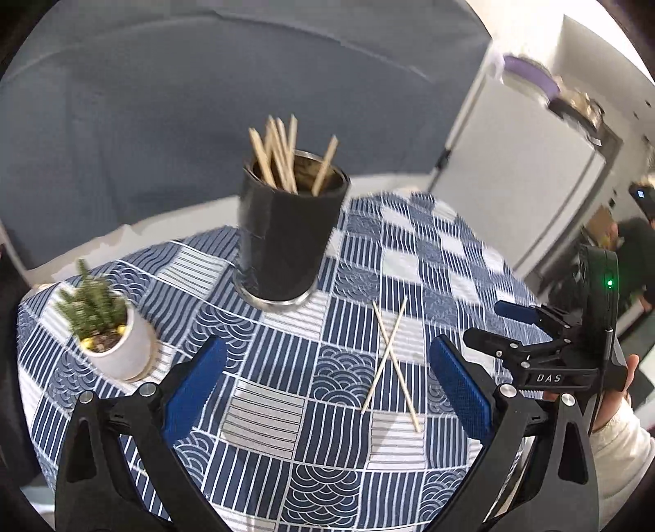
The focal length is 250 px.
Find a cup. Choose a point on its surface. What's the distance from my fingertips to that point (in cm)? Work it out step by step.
Where the fingertips would meet: at (326, 332), depth ~ 13.1 cm
Cup: at (285, 229), depth ~ 22.4 cm
Ahead = object depth - fingertip depth = 22.4 - 13.1 = 9.3 cm
Right of the fingertips ~ -3.7 cm
Down from the fingertips ~ -6.9 cm
Total distance = sqrt(ahead**2 + right**2 + down**2) = sqrt(9.3**2 + (-3.7)**2 + (-6.9)**2) = 12.2 cm
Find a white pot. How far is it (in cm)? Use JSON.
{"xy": [128, 357], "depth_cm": 16.4}
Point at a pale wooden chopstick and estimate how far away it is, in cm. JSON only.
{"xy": [380, 368], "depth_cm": 28.4}
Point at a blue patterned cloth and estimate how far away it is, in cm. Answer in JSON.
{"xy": [283, 451], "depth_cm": 19.5}
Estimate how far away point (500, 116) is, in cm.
60.7
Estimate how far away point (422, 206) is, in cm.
62.4
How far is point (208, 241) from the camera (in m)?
0.349
